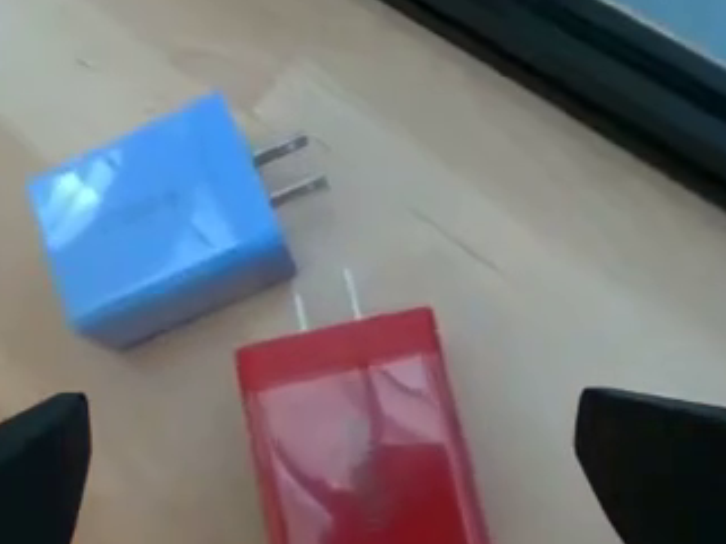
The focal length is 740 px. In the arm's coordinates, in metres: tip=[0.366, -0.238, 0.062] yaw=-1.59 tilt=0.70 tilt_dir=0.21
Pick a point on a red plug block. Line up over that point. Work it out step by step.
Red plug block: pixel (361, 450)
Where the gripper would land: (364, 459)
Gap right in the picture ≈ 0.000 m
Gap up in the picture ≈ 0.002 m
Picture right, in the arm's axes = (cos(yaw), sin(yaw)) = (cos(-1.59), sin(-1.59)) = (-0.019, -1.000)
Picture up, in the arm's axes = (-sin(yaw), cos(yaw)) = (1.000, -0.019)
Move = gap right · picture right + gap up · picture up = 0.000 · (-0.019, -1.000) + 0.002 · (1.000, -0.019) = (0.002, 0.000) m
Target = tip + move = (0.366, -0.238) + (0.002, 0.000) = (0.368, -0.238) m
Distance to move = √(0.002² + 0.000²) = 0.002 m
Lined up already (within 0.02 m)? 0.002 < 0.02, so yes
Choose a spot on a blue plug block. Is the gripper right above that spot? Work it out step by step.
Blue plug block: pixel (158, 220)
Where the gripper would land: (364, 459)
Gap right in the picture ≈ -0.047 m
Gap up in the picture ≈ 0.058 m
Picture right, in the arm's axes = (cos(yaw), sin(yaw)) = (cos(-1.59), sin(-1.59)) = (-0.019, -1.000)
Picture up, in the arm's axes = (-sin(yaw), cos(yaw)) = (1.000, -0.019)
Move = gap right · picture right + gap up · picture up = -0.047 · (-0.019, -1.000) + 0.058 · (1.000, -0.019) = (0.059, 0.046) m
Target = tip + move = (0.366, -0.238) + (0.059, 0.046) = (0.425, -0.192) m
Distance to move = √(0.059² + 0.046²) = 0.075 m
Lined up (within 0.02 m)? 0.075 ≥ 0.02, so no
